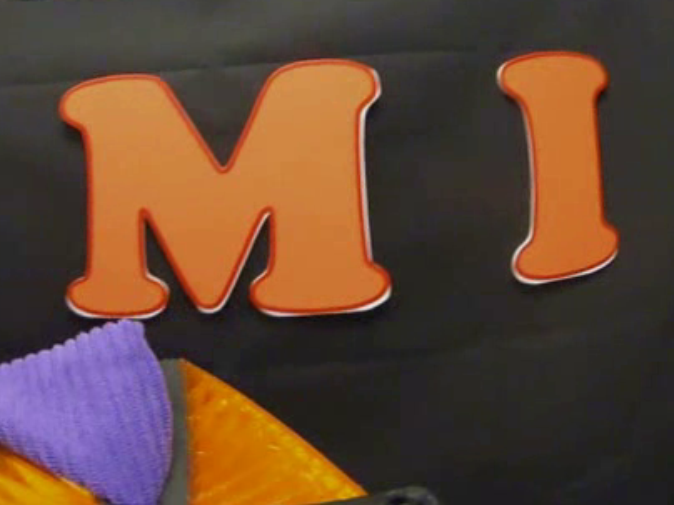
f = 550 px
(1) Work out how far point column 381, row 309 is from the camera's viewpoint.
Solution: ~24.1 inches
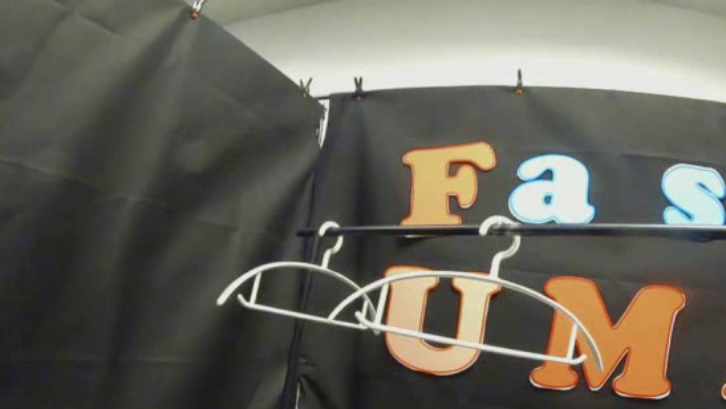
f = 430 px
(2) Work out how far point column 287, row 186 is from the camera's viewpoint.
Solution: ~48.9 inches
